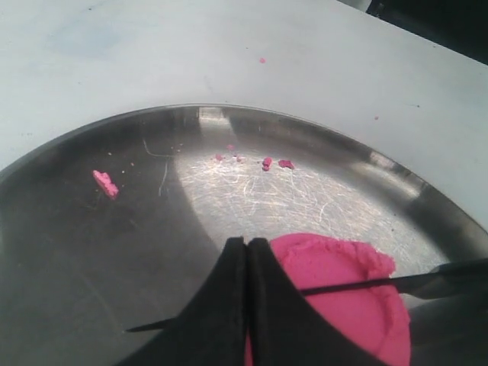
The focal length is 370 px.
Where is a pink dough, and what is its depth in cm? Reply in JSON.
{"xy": [102, 178], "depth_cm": 17.1}
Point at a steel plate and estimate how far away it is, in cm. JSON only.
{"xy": [94, 266], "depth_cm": 14.5}
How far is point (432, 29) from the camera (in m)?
1.24
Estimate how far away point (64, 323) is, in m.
0.13
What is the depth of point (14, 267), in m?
0.13
